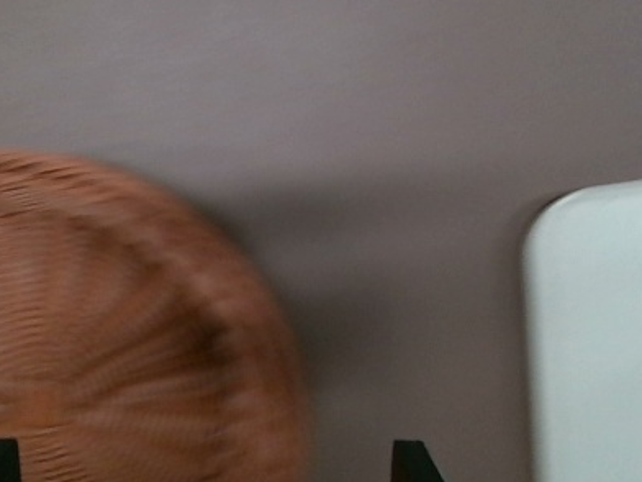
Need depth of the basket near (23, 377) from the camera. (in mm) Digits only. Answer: 351
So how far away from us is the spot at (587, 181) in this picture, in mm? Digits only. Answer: 386
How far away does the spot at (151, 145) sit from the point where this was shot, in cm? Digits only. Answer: 35.1
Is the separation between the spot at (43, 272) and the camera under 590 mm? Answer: Yes.
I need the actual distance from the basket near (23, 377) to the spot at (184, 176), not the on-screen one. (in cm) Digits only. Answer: 14.9
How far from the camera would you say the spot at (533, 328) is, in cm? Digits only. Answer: 39.6
